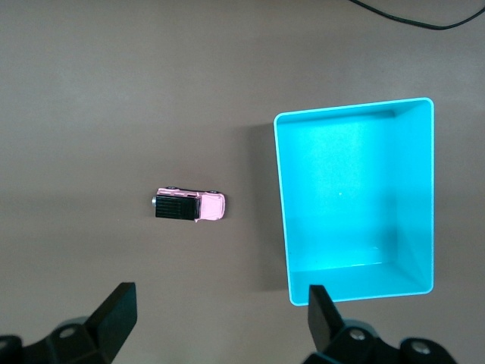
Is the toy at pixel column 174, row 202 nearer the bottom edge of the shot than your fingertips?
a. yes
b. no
b
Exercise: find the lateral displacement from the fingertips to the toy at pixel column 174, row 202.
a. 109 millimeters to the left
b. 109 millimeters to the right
a
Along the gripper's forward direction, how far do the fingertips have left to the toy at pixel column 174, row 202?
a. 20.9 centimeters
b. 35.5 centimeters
b
